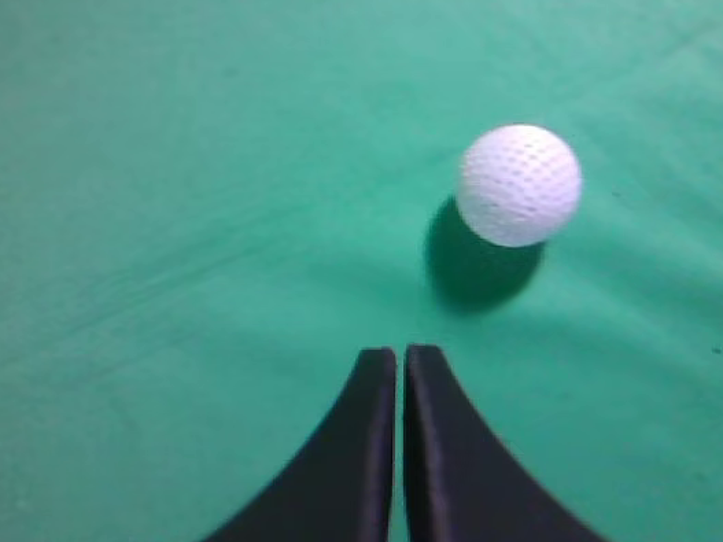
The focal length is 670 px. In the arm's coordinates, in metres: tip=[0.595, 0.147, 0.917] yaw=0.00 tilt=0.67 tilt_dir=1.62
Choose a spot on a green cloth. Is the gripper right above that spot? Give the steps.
Green cloth: pixel (217, 113)
Spot straight below the gripper: (414, 413)
Error right in the image ≈ -0.072 m
Error up in the image ≈ 0.107 m
Image right, in the arm's axes = (cos(yaw), sin(yaw)) = (cos(0.00), sin(0.00)) = (1.000, 0.000)
Image up, in the arm's axes = (-sin(yaw), cos(yaw)) = (0.000, 1.000)
Move = error right × image right + error up × image up = -0.072 × (1.000, 0.000) + 0.107 × (0.000, 1.000) = (-0.072, 0.107) m
Target = tip + move = (0.595, 0.147) + (-0.072, 0.107) = (0.523, 0.254) m
Length of the move = √((-0.072)² + 0.107²) = 0.129 m
Lined up (within 0.02 m)? 0.129 ≥ 0.02, so no
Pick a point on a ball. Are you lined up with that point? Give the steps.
Ball: pixel (519, 192)
Spot straight below the gripper: (414, 413)
Error right in the image ≈ 0.033 m
Error up in the image ≈ 0.062 m
Image right, in the arm's axes = (cos(yaw), sin(yaw)) = (cos(0.00), sin(0.00)) = (1.000, 0.000)
Image up, in the arm's axes = (-sin(yaw), cos(yaw)) = (0.000, 1.000)
Move = error right × image right + error up × image up = 0.033 × (1.000, 0.000) + 0.062 × (0.000, 1.000) = (0.033, 0.062) m
Target = tip + move = (0.595, 0.147) + (0.033, 0.062) = (0.628, 0.209) m
Length of the move = √(0.033² + 0.062²) = 0.070 m
Lined up (within 0.02 m)? 0.070 ≥ 0.02, so no
